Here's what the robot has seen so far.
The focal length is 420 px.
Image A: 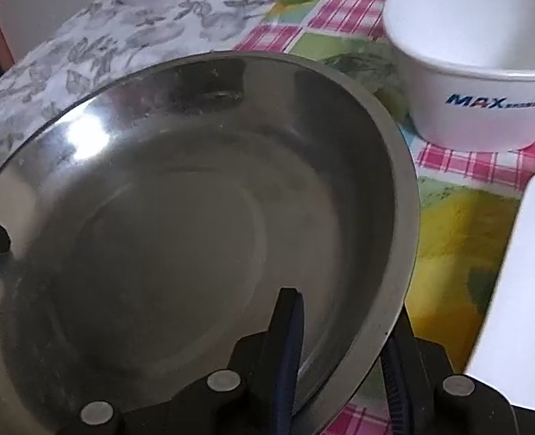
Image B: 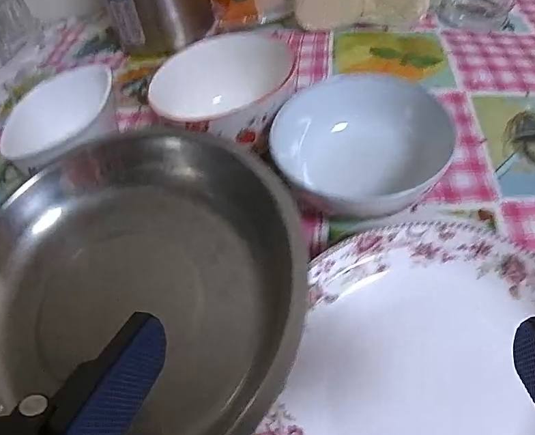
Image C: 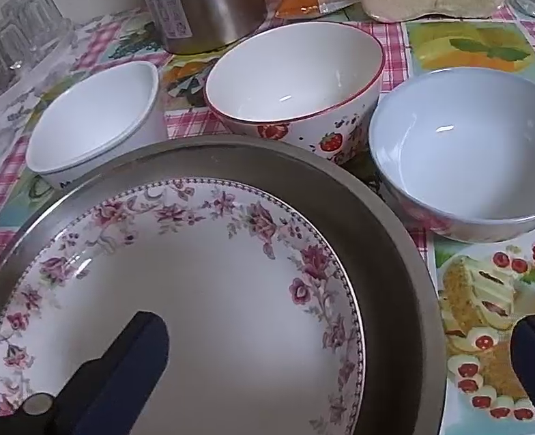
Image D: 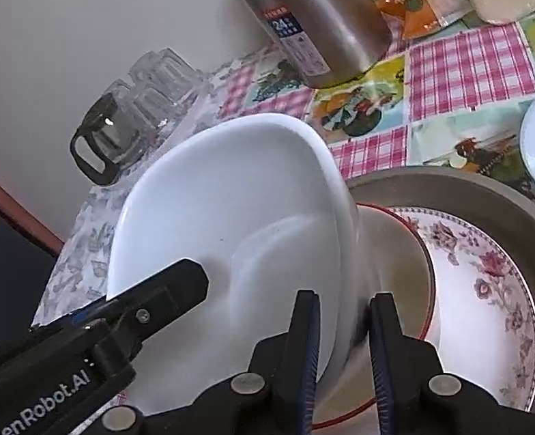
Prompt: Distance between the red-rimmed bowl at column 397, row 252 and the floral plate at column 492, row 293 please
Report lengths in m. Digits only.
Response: 0.063

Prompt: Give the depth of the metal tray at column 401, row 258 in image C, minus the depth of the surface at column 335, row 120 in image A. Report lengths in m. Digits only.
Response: -0.025

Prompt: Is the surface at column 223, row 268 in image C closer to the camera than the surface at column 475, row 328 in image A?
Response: No

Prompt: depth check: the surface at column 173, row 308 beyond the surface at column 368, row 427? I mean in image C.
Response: Yes

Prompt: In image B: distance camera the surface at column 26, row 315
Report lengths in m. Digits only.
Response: 0.233

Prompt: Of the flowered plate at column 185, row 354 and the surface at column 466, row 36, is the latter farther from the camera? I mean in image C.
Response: Yes

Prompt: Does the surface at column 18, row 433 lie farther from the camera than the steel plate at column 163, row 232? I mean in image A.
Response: No

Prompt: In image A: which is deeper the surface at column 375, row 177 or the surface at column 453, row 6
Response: surface at column 453, row 6

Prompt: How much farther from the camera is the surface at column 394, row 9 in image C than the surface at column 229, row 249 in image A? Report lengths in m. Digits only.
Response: 0.162

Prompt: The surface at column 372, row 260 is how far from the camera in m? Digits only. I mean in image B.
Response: 0.231

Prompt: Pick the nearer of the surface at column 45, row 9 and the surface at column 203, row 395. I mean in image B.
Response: surface at column 203, row 395

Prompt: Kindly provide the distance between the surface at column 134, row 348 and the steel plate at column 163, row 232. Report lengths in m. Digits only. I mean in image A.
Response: 0.059

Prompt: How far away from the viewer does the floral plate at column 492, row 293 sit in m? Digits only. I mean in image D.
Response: 0.188

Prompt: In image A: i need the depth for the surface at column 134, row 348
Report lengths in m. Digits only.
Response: 0.168

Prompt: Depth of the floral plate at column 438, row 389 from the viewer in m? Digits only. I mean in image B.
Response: 0.190

